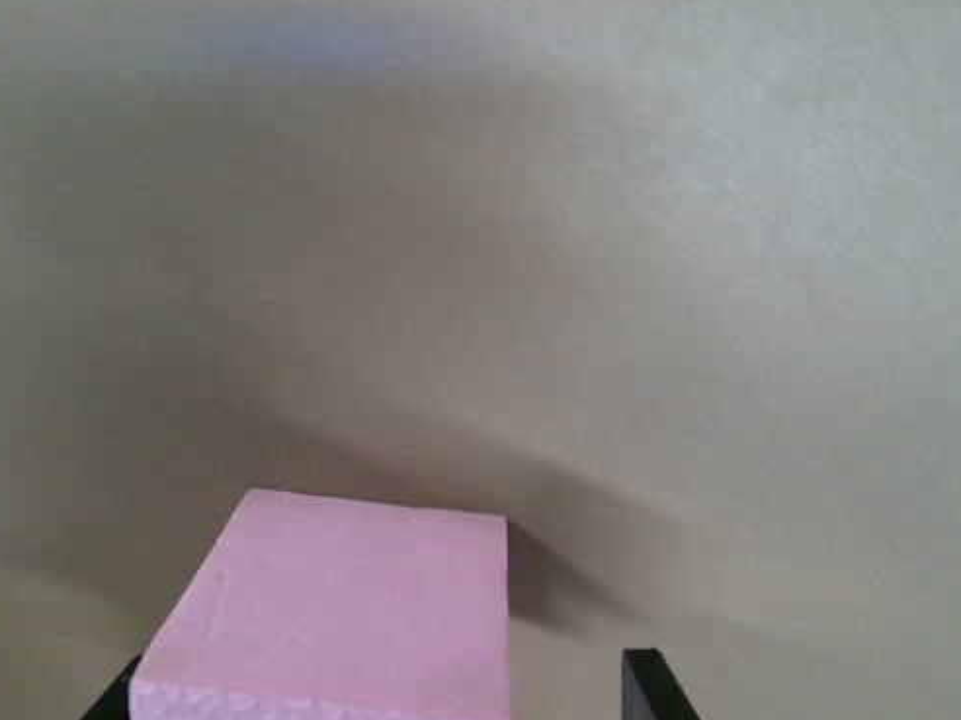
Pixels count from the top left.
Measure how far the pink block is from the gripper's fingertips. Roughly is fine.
5 cm, roughly.
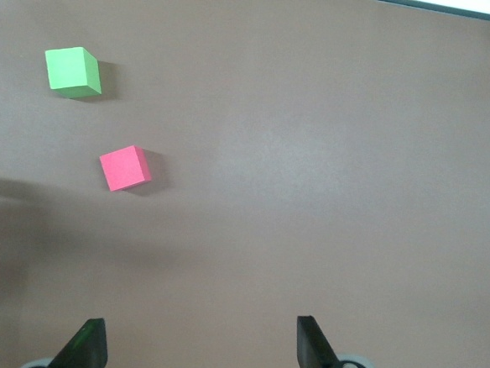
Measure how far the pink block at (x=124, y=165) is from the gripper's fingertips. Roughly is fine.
41 cm, roughly.
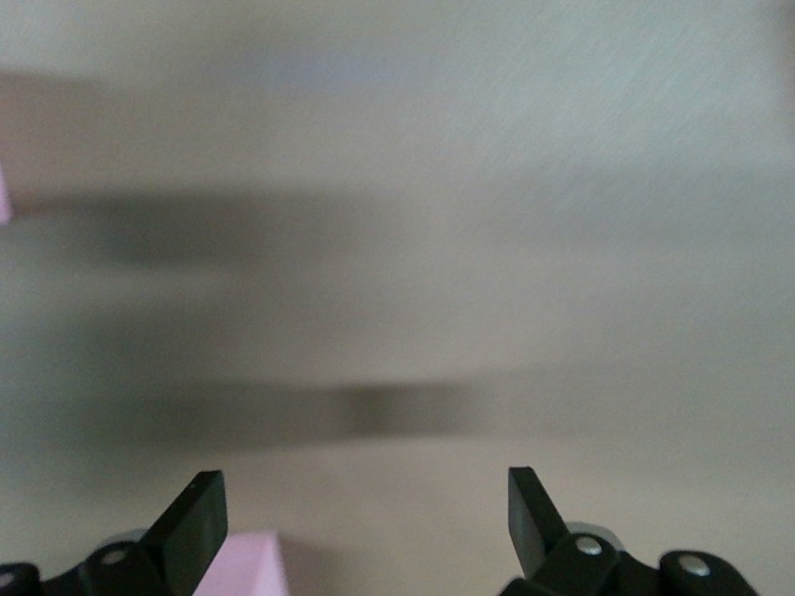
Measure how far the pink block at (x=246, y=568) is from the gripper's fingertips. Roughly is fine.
13 cm, roughly.
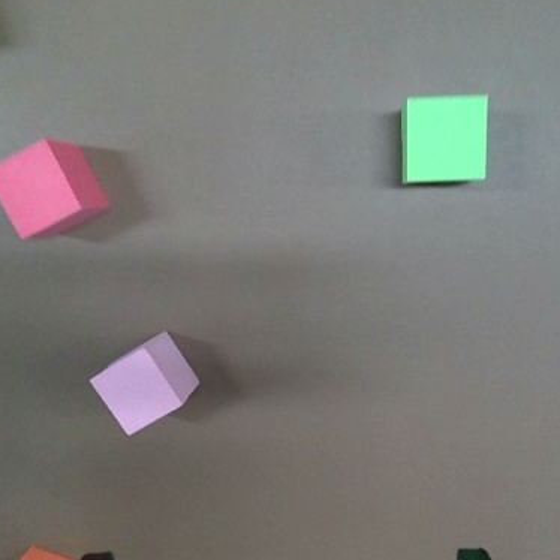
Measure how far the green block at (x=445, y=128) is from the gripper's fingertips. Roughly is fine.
36 cm, roughly.
